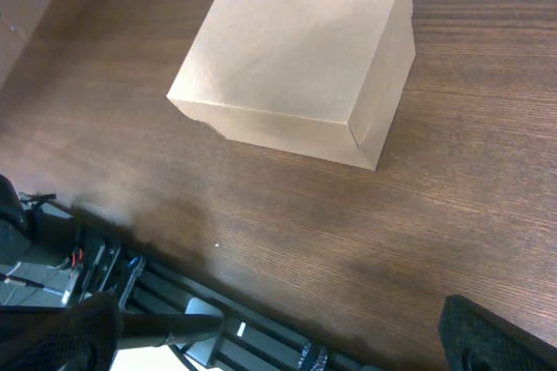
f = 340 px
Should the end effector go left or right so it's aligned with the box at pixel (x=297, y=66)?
right
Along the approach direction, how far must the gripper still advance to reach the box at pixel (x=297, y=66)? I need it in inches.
roughly 8.4 in
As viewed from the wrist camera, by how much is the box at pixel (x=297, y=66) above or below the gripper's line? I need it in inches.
1.8 in up
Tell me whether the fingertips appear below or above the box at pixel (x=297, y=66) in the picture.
below
